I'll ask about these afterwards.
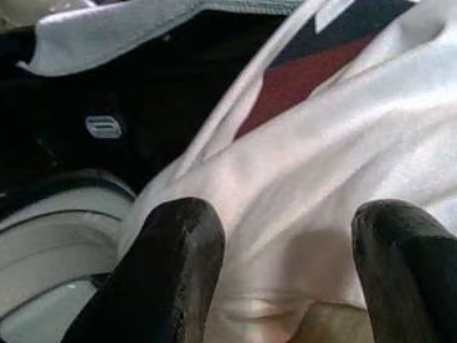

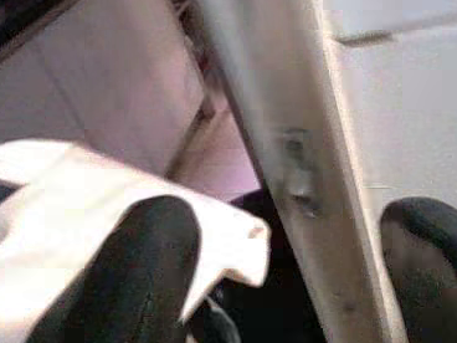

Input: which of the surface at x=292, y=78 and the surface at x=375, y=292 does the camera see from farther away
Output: I think the surface at x=375, y=292.
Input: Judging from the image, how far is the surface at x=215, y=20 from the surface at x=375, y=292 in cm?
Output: That's roughly 18.1 cm.
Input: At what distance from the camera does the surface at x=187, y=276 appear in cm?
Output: The surface at x=187, y=276 sits about 9.0 cm away.
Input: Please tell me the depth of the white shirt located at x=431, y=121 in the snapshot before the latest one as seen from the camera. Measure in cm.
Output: About 13.1 cm from the camera.
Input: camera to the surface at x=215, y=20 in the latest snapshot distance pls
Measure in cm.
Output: Close to 22.6 cm.
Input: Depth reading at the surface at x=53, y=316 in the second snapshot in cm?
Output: Around 6.7 cm.
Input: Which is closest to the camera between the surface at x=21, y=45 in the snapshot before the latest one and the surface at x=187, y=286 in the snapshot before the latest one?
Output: Going with the surface at x=187, y=286 in the snapshot before the latest one.
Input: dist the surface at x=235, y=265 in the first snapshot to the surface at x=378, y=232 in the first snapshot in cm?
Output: approx 5.6 cm
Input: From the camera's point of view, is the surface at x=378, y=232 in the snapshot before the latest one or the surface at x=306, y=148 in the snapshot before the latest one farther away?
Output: the surface at x=306, y=148 in the snapshot before the latest one
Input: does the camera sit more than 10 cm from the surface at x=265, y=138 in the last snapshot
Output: Yes
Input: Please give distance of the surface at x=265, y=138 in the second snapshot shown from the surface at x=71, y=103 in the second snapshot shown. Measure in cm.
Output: ~71.1 cm
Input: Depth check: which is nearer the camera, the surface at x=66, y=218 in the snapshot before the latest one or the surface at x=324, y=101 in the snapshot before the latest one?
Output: The nearer one is the surface at x=324, y=101 in the snapshot before the latest one.
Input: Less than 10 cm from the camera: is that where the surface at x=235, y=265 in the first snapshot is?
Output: No
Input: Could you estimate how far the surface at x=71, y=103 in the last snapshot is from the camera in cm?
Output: 89.9 cm or so.
